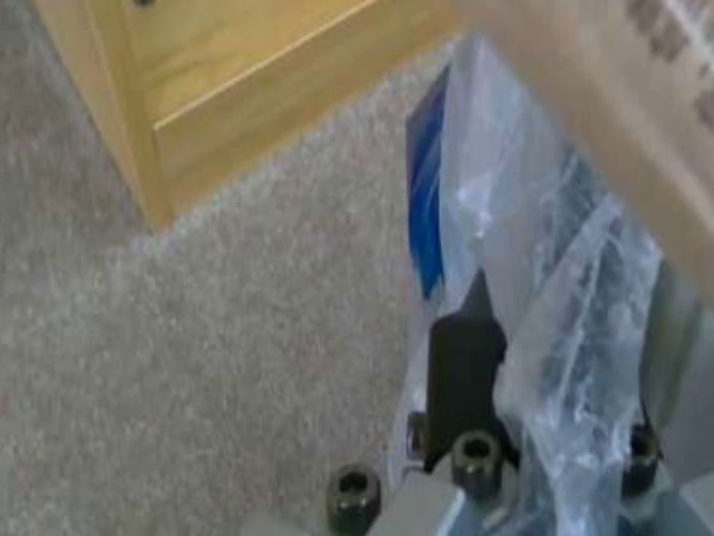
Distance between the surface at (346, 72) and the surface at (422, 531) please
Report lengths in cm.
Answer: 42.7 centimeters
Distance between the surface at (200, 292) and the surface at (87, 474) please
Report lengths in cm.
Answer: 11.3 centimeters
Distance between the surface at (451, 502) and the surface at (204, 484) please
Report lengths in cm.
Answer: 35.8 centimeters
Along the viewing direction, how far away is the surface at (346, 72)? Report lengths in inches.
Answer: 19.1 inches
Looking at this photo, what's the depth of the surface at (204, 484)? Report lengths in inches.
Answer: 16.4 inches
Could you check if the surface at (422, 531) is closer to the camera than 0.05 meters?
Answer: No
